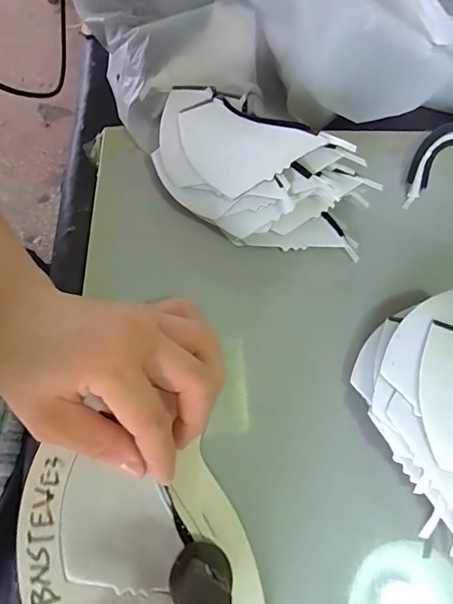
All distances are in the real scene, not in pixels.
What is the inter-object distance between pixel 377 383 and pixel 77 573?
0.591ft

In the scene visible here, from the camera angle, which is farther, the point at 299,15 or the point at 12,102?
the point at 12,102

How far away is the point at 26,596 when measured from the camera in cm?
23.2

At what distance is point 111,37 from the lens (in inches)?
12.27

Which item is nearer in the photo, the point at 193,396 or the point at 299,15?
the point at 193,396

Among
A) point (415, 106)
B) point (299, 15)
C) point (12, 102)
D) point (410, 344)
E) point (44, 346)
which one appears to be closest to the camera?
point (44, 346)

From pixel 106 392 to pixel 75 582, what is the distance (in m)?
0.098

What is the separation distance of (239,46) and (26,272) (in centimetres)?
22.3

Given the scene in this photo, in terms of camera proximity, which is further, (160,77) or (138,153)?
(138,153)

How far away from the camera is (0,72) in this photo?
127.0 cm

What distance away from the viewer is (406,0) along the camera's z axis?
256 mm

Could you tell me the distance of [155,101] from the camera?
30.1cm

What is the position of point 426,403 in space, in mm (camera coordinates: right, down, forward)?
(107, 52, 240)

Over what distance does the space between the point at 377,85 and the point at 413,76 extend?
0.083 feet

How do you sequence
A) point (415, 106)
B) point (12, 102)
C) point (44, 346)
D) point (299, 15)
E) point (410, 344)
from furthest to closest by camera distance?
point (12, 102)
point (415, 106)
point (299, 15)
point (410, 344)
point (44, 346)

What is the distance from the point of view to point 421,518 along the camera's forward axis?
0.825 feet

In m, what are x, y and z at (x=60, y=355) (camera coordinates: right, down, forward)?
(-0.078, 0.024, 0.213)

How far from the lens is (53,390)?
21.7 cm

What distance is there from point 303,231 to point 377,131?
0.123 meters

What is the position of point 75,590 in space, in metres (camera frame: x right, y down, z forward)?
(-0.073, 0.137, 0.234)

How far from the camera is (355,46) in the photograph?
282mm

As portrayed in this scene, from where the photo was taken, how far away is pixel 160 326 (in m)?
0.239

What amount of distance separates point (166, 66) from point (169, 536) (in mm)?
289
